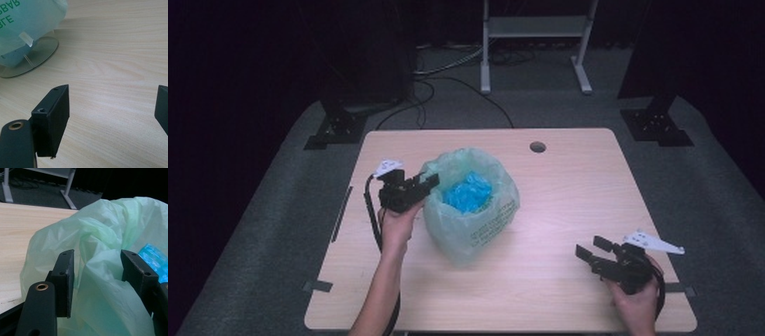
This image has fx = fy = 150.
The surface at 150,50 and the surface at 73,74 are 11.9cm apart.
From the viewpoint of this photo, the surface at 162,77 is 17.2cm away.
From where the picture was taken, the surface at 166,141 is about 12.4cm away.
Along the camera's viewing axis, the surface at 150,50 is 21.4cm out.
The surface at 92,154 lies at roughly 14.0cm from the camera.
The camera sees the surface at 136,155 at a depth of 12.6cm.
